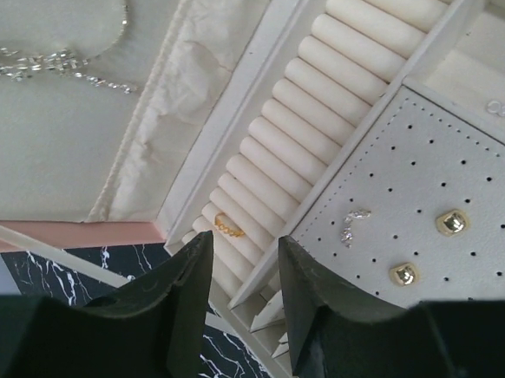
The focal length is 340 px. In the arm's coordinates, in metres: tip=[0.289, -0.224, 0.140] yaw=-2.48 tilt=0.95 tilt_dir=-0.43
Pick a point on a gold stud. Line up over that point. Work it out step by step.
Gold stud: at (452, 223)
Where the gripper would land: (294, 226)
Gap right in the picture ≈ 0.077 m
Gap up in the picture ≈ 0.008 m
Picture right, in the arm's axes = (cos(yaw), sin(yaw)) = (cos(-2.48), sin(-2.48)) = (-0.789, -0.614)
Picture up, in the arm's axes = (-sin(yaw), cos(yaw)) = (0.614, -0.789)
Move = gap right × picture right + gap up × picture up = 0.077 × (-0.789, -0.614) + 0.008 × (0.614, -0.789) = (-0.056, -0.054) m
Target = tip + move = (0.289, -0.224) + (-0.056, -0.054) = (0.233, -0.278) m
Distance to move = √((-0.056)² + (-0.054)²) = 0.078 m
Already lined up (within 0.02 m)? 0.078 ≥ 0.02, so no
